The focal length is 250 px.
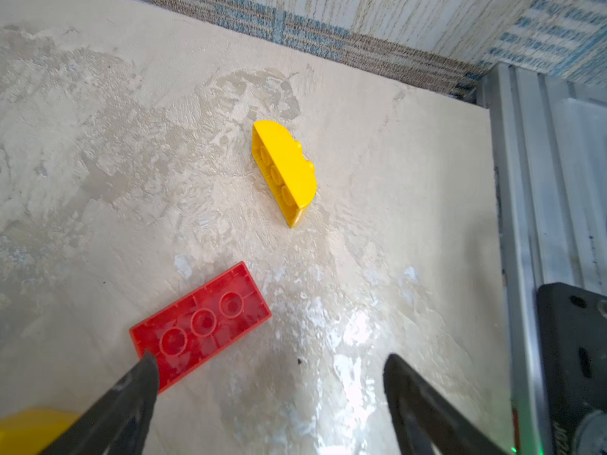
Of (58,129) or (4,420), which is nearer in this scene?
(4,420)

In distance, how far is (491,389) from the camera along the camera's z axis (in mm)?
170

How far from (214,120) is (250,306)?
13.9cm

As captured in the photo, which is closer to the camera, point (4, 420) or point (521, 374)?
point (4, 420)

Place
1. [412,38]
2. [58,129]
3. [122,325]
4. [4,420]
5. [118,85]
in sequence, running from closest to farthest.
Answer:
[4,420] < [122,325] < [58,129] < [118,85] < [412,38]

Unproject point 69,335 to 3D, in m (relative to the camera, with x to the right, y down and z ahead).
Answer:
(-0.130, 0.056, 0.127)

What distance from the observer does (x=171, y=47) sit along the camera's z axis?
208 mm

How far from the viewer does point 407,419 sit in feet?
0.29

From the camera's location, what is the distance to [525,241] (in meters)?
0.21

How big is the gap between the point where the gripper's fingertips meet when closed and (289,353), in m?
0.06

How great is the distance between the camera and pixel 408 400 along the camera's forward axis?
86mm

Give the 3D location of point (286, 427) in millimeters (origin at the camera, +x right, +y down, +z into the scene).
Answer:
(-10, 99, 138)

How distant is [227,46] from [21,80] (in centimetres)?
16.6

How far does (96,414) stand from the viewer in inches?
2.41

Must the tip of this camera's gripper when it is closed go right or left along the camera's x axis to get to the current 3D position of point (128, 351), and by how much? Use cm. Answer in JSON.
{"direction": "left", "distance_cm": 8.4}

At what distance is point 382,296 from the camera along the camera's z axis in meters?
0.17

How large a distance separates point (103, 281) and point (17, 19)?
24.4 cm

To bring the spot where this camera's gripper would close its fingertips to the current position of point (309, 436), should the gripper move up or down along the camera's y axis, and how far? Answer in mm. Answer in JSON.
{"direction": "down", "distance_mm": 55}

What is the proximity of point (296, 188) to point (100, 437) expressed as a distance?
0.12 metres

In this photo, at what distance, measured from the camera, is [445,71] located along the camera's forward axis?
0.30 m

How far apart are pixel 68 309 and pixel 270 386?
0.12m

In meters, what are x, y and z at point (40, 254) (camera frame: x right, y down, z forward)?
(-0.160, 0.016, 0.135)

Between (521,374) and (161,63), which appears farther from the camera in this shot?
(161,63)

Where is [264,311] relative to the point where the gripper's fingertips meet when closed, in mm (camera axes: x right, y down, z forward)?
(-8, -7, 39)

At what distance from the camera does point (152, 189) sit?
16.3 centimetres

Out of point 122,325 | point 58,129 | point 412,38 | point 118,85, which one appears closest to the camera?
point 122,325

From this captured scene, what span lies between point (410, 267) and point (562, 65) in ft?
0.88
